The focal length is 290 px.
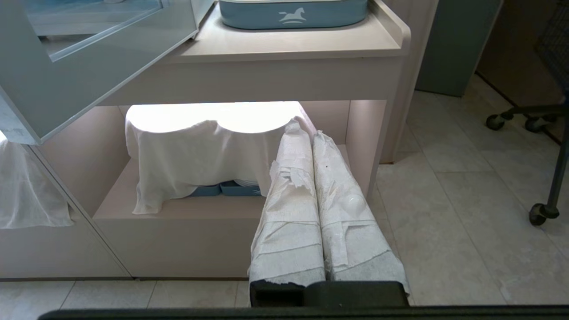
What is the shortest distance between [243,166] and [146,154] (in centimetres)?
28.2

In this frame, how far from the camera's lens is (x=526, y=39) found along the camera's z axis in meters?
1.769

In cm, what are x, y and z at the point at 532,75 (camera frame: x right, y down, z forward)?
(153.1, -52.9, 177.0)

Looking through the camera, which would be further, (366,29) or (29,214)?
(29,214)

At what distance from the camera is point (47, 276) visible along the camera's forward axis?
1127 millimetres

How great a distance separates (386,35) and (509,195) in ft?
4.284

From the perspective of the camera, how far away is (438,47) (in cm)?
188.1

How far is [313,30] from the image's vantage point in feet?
1.991

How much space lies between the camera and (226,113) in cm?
80.8

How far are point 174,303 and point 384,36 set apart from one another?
1113 millimetres

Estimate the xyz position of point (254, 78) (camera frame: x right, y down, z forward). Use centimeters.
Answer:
(-6.0, -15.9, 55.7)

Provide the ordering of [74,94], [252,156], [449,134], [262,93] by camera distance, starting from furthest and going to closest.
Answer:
[449,134] → [252,156] → [262,93] → [74,94]

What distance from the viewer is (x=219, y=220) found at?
87.1cm

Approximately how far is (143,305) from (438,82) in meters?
2.179

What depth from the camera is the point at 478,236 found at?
4.086ft

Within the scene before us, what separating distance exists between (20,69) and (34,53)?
0.023m

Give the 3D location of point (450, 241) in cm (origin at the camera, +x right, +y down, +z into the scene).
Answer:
(71.3, 34.6, 123.3)

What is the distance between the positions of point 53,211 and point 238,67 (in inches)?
30.46

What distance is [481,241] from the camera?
1.232 metres

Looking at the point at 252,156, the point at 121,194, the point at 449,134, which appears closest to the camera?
the point at 252,156

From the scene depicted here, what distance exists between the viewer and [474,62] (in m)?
1.898

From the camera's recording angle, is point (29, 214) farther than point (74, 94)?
Yes

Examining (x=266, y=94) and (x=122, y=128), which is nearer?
(x=266, y=94)
